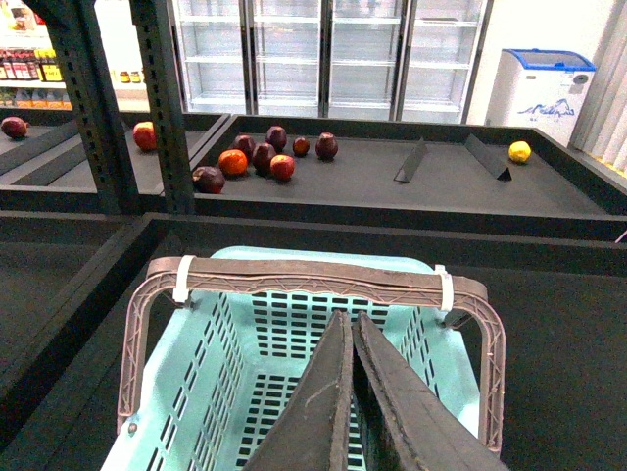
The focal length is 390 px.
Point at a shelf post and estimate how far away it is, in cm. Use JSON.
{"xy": [158, 34], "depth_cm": 65.7}
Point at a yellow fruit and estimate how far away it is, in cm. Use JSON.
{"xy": [519, 149], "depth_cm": 132.9}
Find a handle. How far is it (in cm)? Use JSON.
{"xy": [245, 277], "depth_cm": 29.6}
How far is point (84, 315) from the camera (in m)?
0.624
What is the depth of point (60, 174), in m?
1.257
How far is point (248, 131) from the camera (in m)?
1.570
